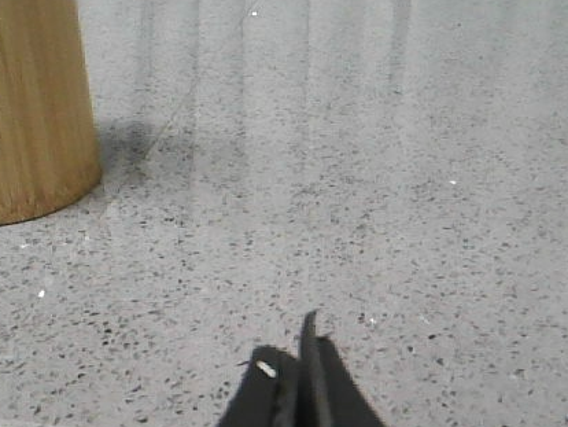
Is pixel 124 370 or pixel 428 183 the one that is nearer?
pixel 124 370

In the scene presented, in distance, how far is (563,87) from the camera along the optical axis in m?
0.419

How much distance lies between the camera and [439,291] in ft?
0.791

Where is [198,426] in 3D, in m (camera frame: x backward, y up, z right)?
(-0.188, -0.059, -0.024)

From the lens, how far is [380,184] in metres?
0.308

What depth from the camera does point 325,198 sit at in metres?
0.297

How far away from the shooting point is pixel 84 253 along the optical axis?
0.258 meters

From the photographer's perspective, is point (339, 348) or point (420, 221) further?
point (420, 221)

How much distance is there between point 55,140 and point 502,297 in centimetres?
18.2

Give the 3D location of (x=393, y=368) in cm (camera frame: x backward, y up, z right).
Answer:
(-20.8, -4.8, 3.3)

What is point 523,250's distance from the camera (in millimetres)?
264

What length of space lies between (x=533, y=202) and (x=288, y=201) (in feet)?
0.350

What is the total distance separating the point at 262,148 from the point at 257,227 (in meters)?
0.074

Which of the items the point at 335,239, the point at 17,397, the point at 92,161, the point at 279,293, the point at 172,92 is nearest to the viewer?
the point at 17,397

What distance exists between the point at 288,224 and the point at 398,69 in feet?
0.681

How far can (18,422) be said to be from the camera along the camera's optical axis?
18.9 centimetres

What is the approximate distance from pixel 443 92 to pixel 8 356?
29.4cm

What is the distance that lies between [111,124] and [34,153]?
10.1 centimetres

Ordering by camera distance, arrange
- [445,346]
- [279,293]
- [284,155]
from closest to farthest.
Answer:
1. [445,346]
2. [279,293]
3. [284,155]

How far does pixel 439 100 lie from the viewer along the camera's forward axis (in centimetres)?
39.6

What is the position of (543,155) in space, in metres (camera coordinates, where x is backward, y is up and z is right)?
(-0.335, 0.028, 0.128)

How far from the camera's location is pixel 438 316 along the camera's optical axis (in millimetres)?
229

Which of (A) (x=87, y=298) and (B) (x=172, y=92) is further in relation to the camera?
(B) (x=172, y=92)
